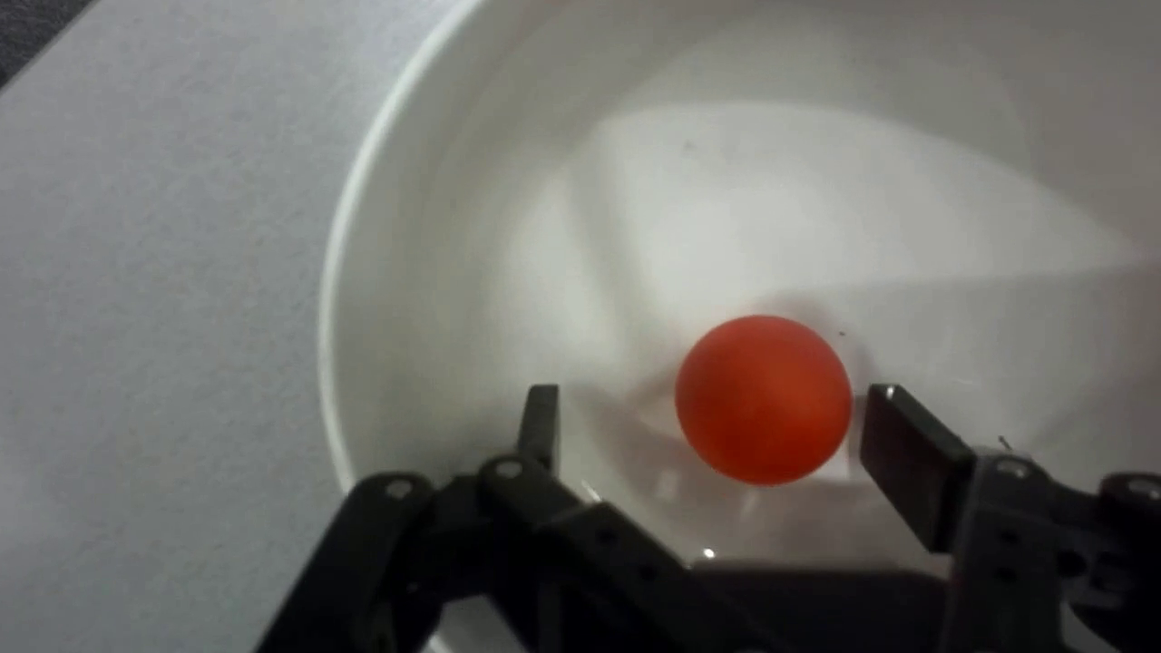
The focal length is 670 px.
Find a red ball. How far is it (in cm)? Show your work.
Position in the image: (764, 398)
Edge pixels: (704, 336), (823, 464)
Span in the image = √((823 - 704)² + (464 - 336)²) = 175 px
True span ≈ 3.9 cm
Distance = focal length · true span / span in the image = 670 · 3.9 / 175 = 14.9 cm
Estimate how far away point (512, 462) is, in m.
0.12
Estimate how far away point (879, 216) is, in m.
0.16
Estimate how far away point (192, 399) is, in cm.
22.0
